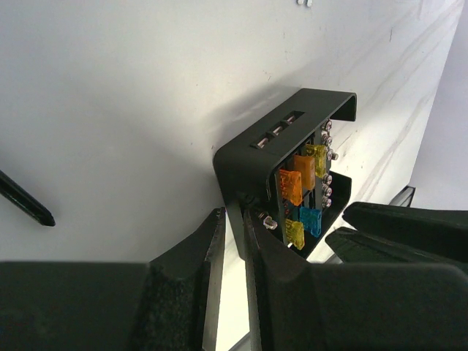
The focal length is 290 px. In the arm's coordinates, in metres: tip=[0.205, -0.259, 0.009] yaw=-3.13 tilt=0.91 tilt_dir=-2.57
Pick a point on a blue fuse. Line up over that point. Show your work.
Blue fuse: at (311, 217)
Going straight down, the gripper lands at: (216, 208)
Error right in the image ~ 0.047 m
Error up in the image ~ -0.015 m
Image right, in the arm's axes = (cos(yaw), sin(yaw)) = (cos(-3.13), sin(-3.13)) = (-1.000, -0.012)
Image up, in the arm's axes = (-sin(yaw), cos(yaw)) = (0.012, -1.000)
Move = error right * image right + error up * image up = 0.047 * (-1.000, -0.012) + (-0.015) * (0.012, -1.000) = (-0.047, 0.014) m
New position = tip + move = (0.205, -0.259) + (-0.047, 0.014) = (0.158, -0.245) m
Length of the move = sqrt((-0.047)**2 + 0.014**2) = 0.049 m
Lined up before the move (within 0.02 m)? 0.049 >= 0.02, so no
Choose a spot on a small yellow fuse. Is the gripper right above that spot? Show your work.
Small yellow fuse: at (295, 228)
Going straight down, the gripper lands at: (216, 208)
Error right in the image ~ 0.032 m
Error up in the image ~ -0.016 m
Image right, in the arm's axes = (cos(yaw), sin(yaw)) = (cos(-3.13), sin(-3.13)) = (-1.000, -0.012)
Image up, in the arm's axes = (-sin(yaw), cos(yaw)) = (0.012, -1.000)
Move = error right * image right + error up * image up = 0.032 * (-1.000, -0.012) + (-0.016) * (0.012, -1.000) = (-0.032, 0.016) m
New position = tip + move = (0.205, -0.259) + (-0.032, 0.016) = (0.173, -0.243) m
Length of the move = sqrt((-0.032)**2 + 0.016**2) = 0.036 m
Lined up (within 0.02 m)? 0.036 >= 0.02, so no
